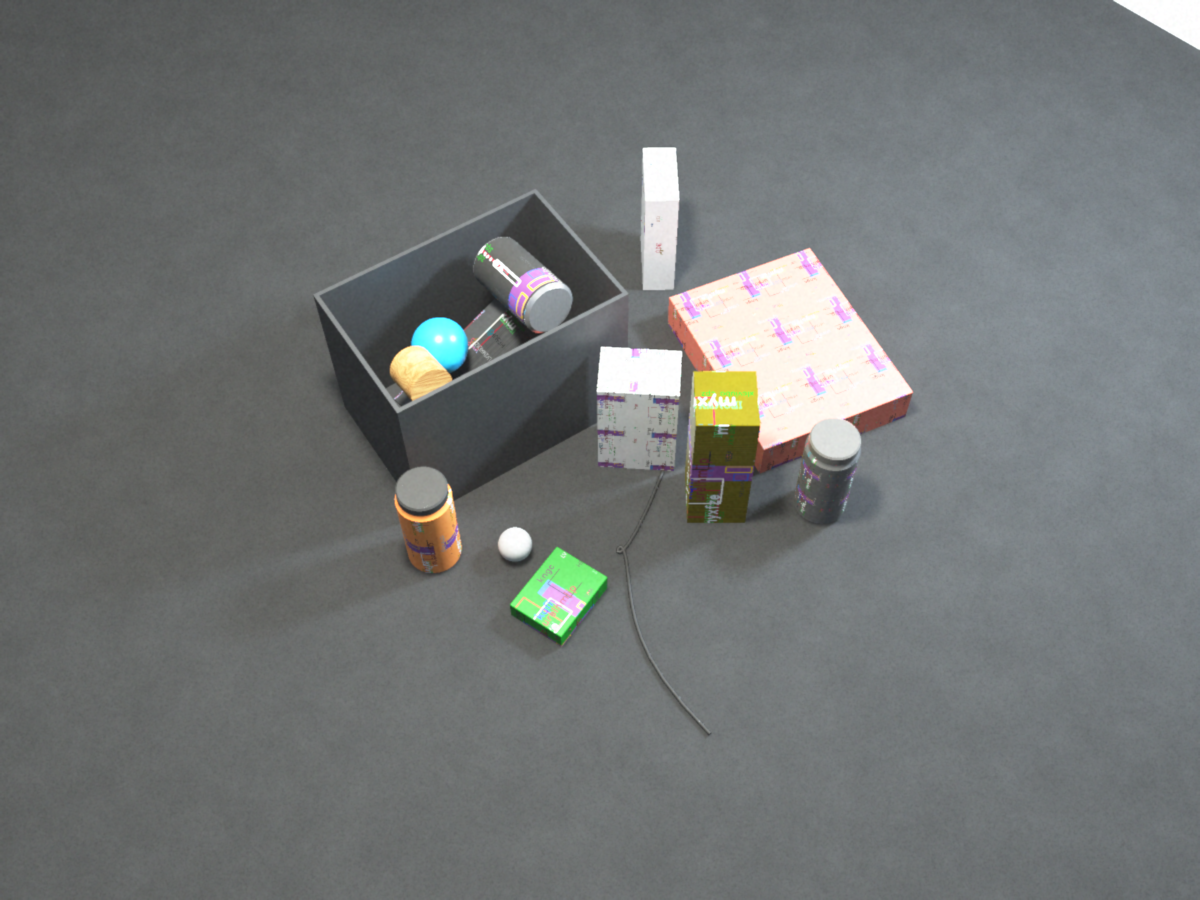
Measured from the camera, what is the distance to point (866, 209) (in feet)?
6.26

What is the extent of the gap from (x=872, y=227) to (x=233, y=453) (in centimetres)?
92.0

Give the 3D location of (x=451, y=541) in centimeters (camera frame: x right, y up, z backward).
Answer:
(-17.0, -10.5, -154.5)

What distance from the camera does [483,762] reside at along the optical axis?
57.35 inches

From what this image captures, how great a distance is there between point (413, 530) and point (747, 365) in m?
0.48

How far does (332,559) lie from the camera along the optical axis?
5.242 ft

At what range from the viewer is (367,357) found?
166.8 cm

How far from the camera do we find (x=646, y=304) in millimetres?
1813

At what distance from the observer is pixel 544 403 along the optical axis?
1601mm

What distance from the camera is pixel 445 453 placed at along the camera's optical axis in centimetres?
155.6

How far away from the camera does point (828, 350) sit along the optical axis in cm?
169.9

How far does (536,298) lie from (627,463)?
250mm

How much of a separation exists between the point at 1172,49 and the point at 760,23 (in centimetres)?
63.8

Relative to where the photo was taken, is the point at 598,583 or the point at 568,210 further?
the point at 568,210

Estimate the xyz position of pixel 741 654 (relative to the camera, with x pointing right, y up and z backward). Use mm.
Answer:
(160, -232, -1525)

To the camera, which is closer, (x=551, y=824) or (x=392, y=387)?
(x=551, y=824)
